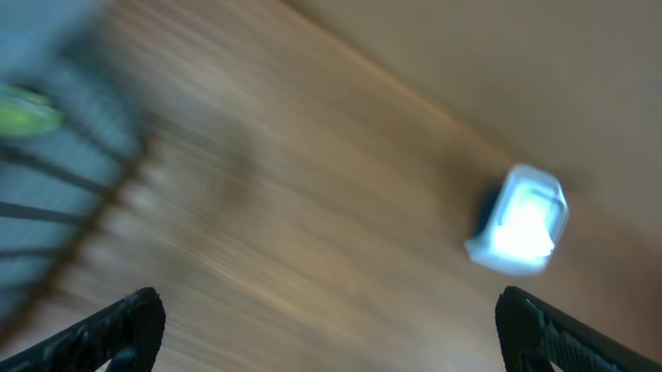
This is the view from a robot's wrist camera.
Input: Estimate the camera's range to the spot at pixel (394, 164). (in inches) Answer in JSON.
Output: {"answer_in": 19.7}
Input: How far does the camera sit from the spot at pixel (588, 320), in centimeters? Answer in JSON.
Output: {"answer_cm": 52.4}
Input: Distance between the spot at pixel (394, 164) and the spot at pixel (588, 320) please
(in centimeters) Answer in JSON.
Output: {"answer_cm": 39.6}
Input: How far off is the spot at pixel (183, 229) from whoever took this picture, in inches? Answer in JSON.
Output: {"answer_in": 16.1}
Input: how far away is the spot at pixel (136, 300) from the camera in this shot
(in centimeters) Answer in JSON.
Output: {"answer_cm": 8.4}
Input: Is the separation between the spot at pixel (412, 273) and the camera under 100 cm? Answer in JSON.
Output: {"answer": true}
